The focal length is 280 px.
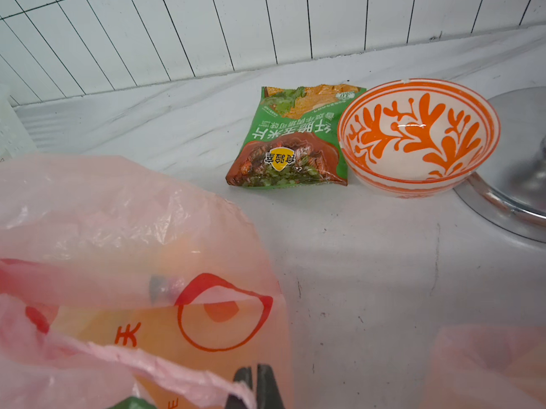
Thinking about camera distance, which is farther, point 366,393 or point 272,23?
point 272,23

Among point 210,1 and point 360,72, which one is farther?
point 210,1

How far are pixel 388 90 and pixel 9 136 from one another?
48.8cm

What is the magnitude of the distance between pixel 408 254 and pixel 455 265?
33 mm

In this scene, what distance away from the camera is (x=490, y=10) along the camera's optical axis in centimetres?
39.1

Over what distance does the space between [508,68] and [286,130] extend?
0.845 ft

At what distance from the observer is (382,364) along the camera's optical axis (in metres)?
0.20

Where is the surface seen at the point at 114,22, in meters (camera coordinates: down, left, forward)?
(-0.284, 0.267, 0.473)

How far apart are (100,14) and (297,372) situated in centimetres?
57.4

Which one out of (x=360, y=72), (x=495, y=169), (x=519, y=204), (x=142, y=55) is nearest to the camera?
(x=519, y=204)

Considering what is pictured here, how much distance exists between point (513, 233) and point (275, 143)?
218mm

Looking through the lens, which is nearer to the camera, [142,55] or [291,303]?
[291,303]

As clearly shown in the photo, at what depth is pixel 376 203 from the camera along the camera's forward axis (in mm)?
277

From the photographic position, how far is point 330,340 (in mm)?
215

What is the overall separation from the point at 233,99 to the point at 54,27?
1.206 feet

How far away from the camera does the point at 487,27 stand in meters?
0.41

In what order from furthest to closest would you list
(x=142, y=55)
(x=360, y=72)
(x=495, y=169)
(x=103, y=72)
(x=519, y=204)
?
(x=103, y=72) > (x=142, y=55) > (x=360, y=72) > (x=495, y=169) > (x=519, y=204)

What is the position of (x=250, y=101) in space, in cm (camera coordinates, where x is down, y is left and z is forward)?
(-13.8, 3.4, 41.5)

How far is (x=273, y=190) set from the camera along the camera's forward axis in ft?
1.02

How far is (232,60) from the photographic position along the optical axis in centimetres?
49.2

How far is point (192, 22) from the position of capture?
45.6cm

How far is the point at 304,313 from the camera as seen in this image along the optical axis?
231 millimetres

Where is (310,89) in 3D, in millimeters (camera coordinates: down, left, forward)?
(-132, -45, 364)
